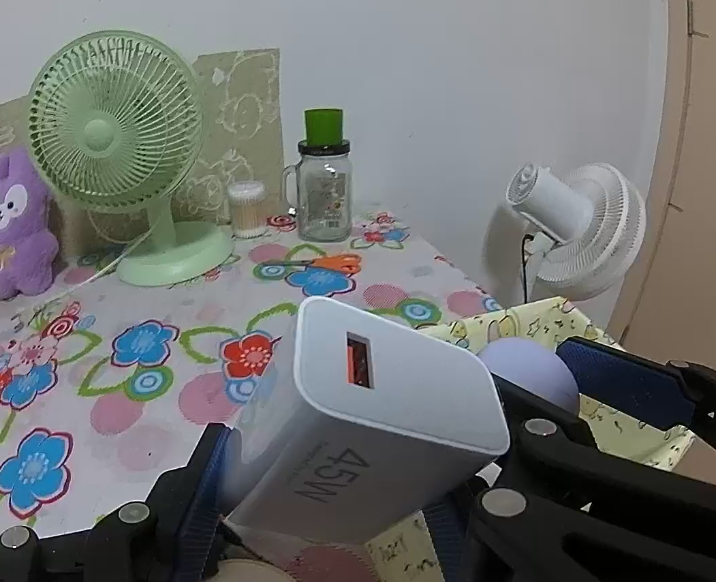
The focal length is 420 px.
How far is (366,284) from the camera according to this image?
498 mm

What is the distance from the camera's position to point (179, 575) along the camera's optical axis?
0.193 feet

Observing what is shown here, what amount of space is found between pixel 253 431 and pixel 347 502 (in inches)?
0.98

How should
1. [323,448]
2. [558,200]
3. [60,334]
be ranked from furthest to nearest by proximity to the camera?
[558,200] → [60,334] → [323,448]

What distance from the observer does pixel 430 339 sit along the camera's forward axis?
8.6 cm

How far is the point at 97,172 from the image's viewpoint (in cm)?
37.0

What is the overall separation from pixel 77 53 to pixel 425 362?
458 mm

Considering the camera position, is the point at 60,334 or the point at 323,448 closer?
the point at 323,448

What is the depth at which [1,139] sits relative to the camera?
1.442 feet

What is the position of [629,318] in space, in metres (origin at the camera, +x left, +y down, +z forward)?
(-0.880, 0.069, 1.144)

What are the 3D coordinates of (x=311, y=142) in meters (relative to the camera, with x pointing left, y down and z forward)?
(0.059, -0.201, 0.538)

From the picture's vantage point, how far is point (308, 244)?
0.592 metres

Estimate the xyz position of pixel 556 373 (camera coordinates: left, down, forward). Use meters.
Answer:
(-0.067, 0.026, 0.127)

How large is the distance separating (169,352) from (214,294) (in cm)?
11.1

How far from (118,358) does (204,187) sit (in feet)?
1.150

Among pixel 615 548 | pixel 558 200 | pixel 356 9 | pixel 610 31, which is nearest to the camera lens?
pixel 615 548

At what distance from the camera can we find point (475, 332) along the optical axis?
272 millimetres

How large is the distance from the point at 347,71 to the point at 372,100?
2.70 inches

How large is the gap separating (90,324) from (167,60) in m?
0.310

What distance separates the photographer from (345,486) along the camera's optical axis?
2.93 inches

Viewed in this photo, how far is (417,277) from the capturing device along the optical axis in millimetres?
519

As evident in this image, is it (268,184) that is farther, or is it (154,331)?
(268,184)
